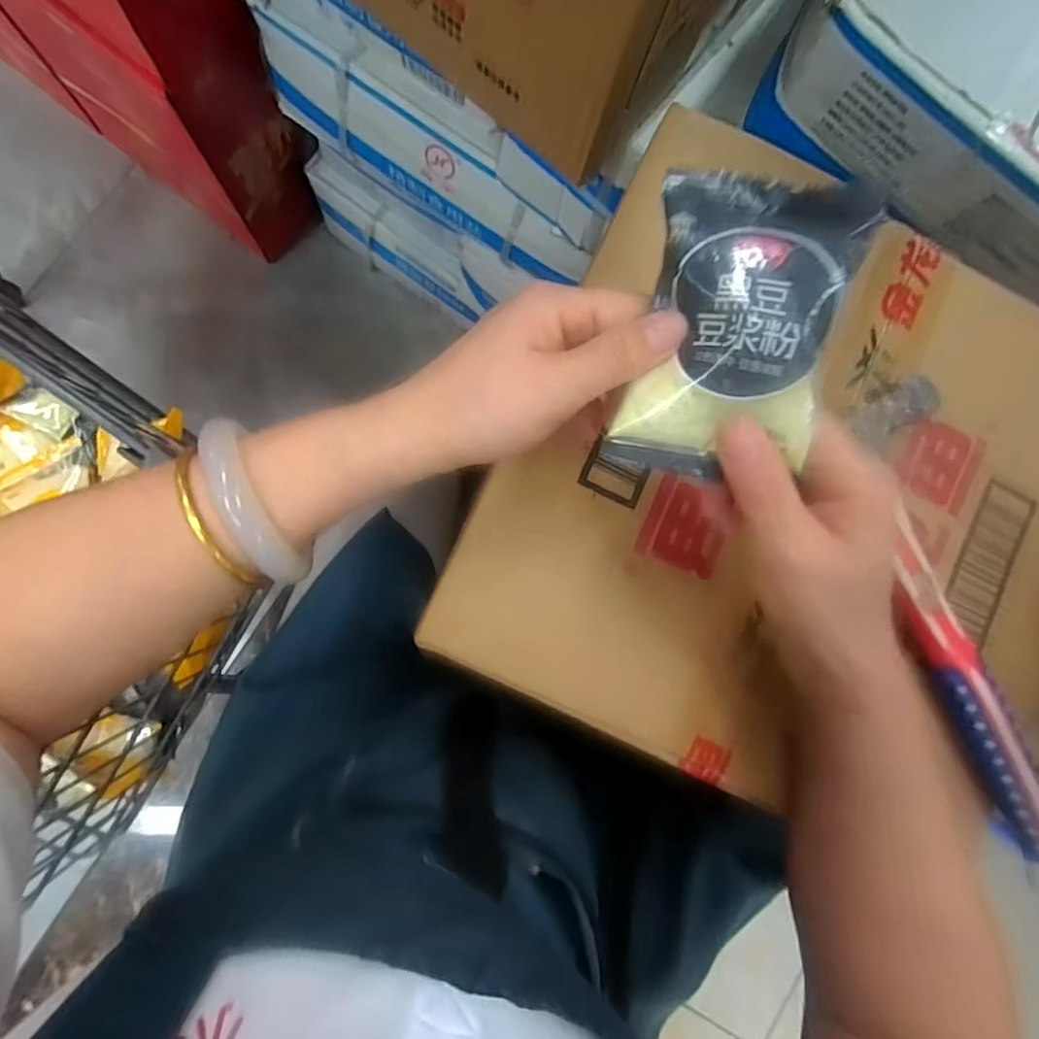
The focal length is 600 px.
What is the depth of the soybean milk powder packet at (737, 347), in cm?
21.4
